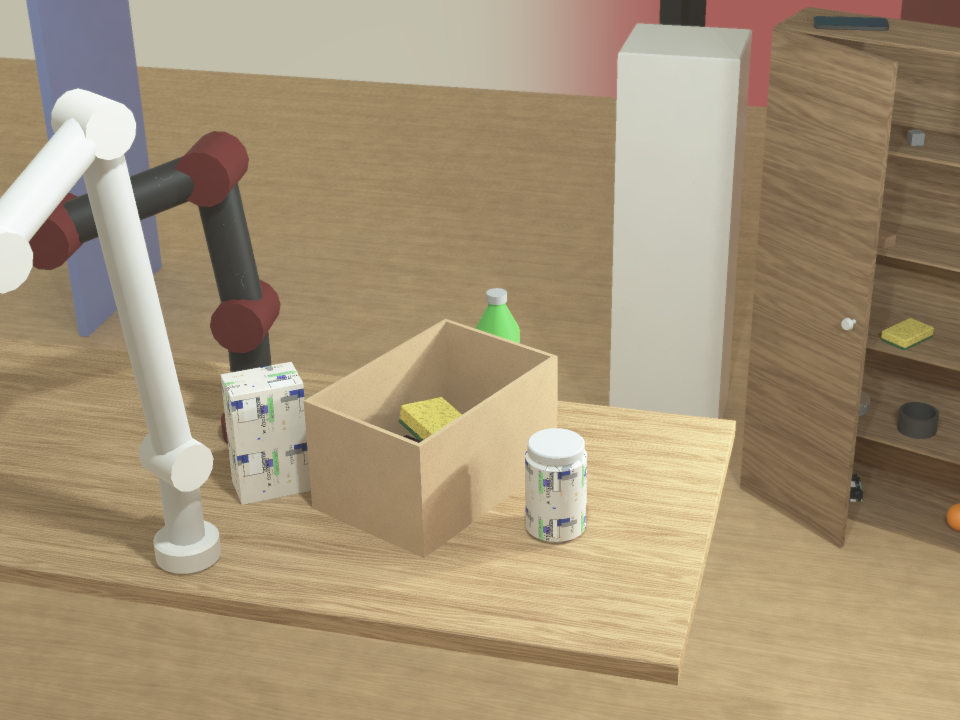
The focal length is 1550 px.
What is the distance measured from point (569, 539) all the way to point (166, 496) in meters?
0.53

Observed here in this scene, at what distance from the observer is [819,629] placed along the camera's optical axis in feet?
11.10

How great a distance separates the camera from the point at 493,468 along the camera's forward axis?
6.877 feet

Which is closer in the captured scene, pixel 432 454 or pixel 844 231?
pixel 432 454

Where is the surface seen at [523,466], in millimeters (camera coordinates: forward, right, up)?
(2158, 61, -149)

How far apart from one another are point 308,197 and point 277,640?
2.59 metres

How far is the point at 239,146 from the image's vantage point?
2.13 m

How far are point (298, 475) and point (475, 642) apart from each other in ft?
1.34

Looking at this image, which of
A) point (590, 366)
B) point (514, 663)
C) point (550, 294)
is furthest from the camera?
point (550, 294)

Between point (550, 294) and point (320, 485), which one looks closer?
point (320, 485)

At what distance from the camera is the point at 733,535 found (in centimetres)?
370.7

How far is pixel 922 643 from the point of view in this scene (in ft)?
10.94

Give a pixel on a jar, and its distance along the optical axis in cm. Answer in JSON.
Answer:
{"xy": [555, 485], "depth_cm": 199.7}

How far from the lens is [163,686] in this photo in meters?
3.26

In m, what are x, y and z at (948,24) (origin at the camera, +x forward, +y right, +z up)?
(6.473, 1.960, 1.404)

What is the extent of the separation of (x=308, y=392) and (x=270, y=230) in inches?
120.42

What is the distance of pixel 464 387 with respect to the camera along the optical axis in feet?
7.48

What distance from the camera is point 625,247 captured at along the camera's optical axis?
3890 millimetres
